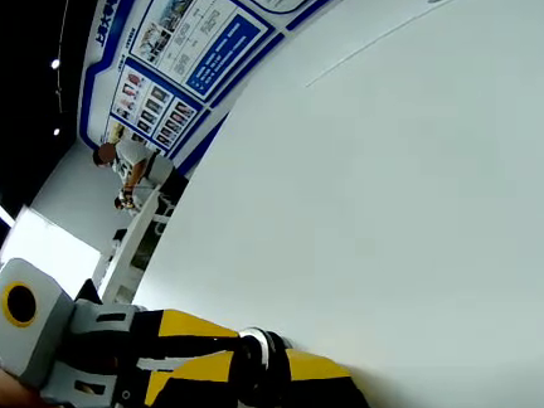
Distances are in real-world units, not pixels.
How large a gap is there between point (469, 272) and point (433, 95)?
129 millimetres

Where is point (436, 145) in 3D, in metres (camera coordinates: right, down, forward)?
(0.093, -0.035, 0.129)

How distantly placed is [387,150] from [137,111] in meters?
3.477

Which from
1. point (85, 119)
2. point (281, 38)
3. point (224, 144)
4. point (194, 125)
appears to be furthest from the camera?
point (85, 119)

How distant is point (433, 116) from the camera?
14.1 centimetres

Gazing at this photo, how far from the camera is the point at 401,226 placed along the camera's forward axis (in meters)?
0.122

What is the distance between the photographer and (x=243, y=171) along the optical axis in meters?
0.368

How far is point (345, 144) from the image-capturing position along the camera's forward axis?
0.672 ft

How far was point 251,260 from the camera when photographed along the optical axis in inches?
8.52

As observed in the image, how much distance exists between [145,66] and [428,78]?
2.948 m

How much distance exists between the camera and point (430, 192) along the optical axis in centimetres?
11.7

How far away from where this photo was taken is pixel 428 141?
135 mm

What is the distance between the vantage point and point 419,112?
15.3 centimetres

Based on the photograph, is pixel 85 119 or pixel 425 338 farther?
pixel 85 119

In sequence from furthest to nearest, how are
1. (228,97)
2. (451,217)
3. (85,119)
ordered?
(85,119) > (228,97) > (451,217)

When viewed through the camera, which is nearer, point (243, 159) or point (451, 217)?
point (451, 217)

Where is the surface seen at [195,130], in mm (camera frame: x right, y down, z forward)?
(-905, -901, 3043)

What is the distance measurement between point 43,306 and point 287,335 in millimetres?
150

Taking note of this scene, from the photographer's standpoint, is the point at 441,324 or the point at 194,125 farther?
the point at 194,125

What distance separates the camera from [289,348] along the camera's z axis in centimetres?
12.8

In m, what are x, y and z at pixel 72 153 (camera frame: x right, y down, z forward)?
(-3.400, -0.966, 3.597)

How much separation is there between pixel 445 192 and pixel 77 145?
5067mm

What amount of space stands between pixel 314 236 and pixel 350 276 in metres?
0.047
